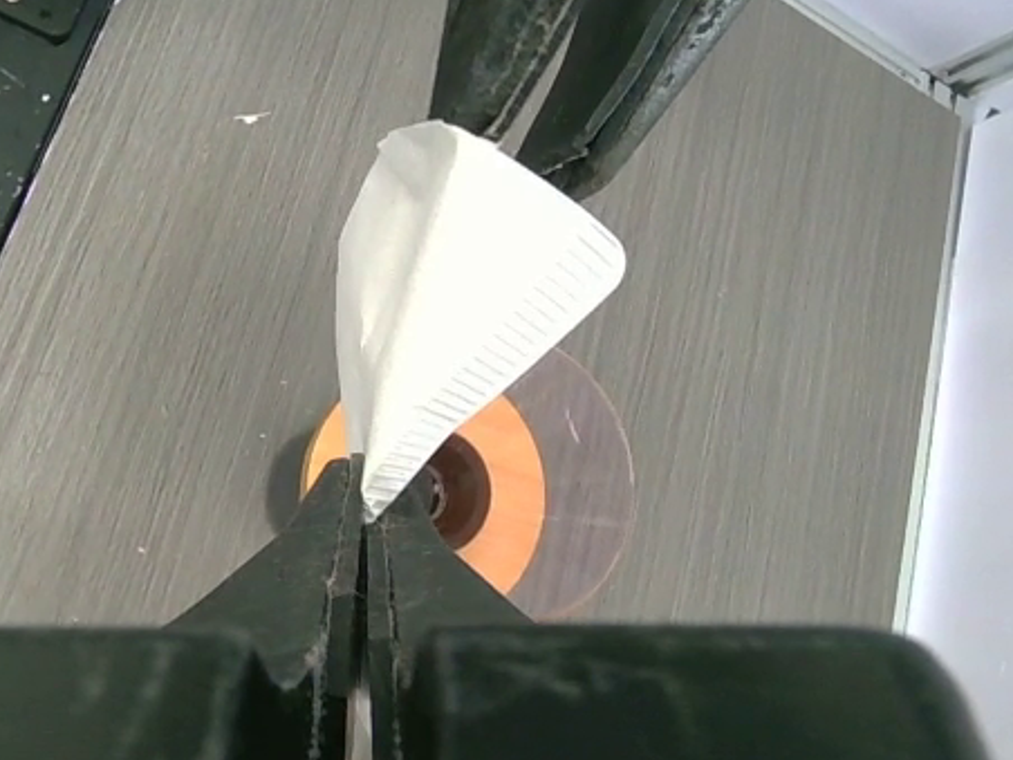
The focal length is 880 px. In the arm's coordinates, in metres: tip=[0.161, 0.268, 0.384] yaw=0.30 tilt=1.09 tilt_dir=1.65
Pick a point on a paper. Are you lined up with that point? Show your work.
Paper: at (474, 265)
Where the gripper would land if lowered straight down: (114, 521)
Gap right in the image ~ -0.003 m
Gap up in the image ~ 0.026 m
Image right, in the arm's axes = (cos(yaw), sin(yaw)) = (cos(0.30), sin(0.30)) = (0.955, 0.296)
Image up, in the arm's axes = (-sin(yaw), cos(yaw)) = (-0.296, 0.955)
Move = gap right * image right + gap up * image up = -0.003 * (0.955, 0.296) + 0.026 * (-0.296, 0.955) = (-0.011, 0.024) m
New position = tip + move = (0.161, 0.268) + (-0.011, 0.024) = (0.150, 0.292) m
Length of the move = sqrt((-0.011)**2 + 0.024**2) = 0.026 m
Lined up (within 0.02 m)? 0.026 >= 0.02, so no
